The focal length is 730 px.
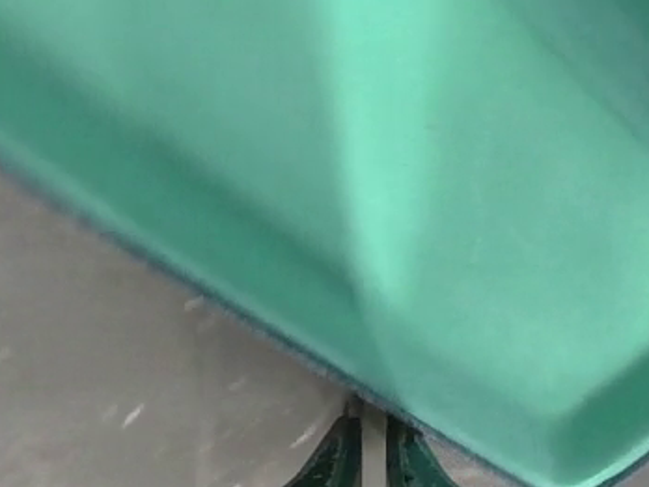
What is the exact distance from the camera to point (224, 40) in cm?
10.8

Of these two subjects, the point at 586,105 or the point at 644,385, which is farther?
the point at 644,385

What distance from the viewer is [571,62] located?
111 millimetres

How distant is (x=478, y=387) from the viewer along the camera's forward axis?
135 mm

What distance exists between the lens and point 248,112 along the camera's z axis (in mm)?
113

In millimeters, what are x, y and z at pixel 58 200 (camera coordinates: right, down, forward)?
(-42, -6, 121)

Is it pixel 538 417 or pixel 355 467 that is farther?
pixel 538 417

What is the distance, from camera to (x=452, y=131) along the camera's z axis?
115 millimetres

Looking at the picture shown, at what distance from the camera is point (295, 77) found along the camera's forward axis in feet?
0.364

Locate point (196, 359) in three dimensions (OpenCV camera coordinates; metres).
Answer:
(-0.024, 0.022, 0.138)

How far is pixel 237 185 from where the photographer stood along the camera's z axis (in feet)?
0.387

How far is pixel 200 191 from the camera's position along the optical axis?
11.8 centimetres

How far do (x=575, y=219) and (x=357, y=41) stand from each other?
47 mm

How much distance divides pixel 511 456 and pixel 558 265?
43 millimetres

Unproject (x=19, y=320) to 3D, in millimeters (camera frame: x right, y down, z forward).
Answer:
(-53, 14, 133)

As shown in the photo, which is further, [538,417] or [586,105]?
[538,417]

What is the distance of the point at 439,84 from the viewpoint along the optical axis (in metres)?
0.112

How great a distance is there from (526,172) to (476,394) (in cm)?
4.4

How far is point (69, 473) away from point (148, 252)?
2.23 inches

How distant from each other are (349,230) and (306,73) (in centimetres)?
2.6

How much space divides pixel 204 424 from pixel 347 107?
0.071m
